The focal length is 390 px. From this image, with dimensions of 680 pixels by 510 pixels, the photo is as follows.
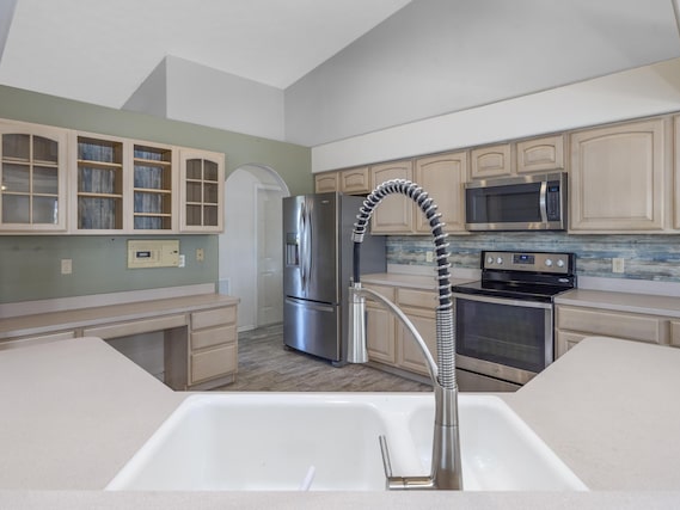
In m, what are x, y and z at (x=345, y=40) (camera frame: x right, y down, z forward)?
(0.06, -2.30, 4.16)

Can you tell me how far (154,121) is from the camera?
3.26 metres

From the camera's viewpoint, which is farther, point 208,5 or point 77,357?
point 208,5

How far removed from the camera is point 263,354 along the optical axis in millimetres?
4208

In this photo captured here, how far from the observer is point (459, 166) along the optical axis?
338cm

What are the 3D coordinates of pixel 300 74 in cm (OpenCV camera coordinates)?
(-47, -214, 459)

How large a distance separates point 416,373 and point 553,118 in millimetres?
2285

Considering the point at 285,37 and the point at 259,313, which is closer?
the point at 285,37

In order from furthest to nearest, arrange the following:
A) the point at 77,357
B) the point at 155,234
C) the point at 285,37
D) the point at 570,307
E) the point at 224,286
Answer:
the point at 224,286
the point at 285,37
the point at 155,234
the point at 570,307
the point at 77,357

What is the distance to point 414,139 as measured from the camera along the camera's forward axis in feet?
12.0

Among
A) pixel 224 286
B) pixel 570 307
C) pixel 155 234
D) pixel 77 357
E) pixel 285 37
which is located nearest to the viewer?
pixel 77 357

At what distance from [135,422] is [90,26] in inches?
145

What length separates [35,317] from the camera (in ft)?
8.47

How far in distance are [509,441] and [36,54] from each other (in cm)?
452

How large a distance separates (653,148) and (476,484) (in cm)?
258

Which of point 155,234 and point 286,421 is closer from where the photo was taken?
point 286,421

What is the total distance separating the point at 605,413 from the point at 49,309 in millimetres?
3271

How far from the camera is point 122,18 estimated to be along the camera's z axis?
3187mm

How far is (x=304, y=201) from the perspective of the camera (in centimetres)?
394

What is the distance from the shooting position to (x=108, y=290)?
3028 millimetres

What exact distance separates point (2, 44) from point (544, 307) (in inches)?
121

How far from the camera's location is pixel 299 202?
3.99 meters

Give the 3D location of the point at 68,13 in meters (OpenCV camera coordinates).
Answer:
(-2.18, -1.94, 3.03)
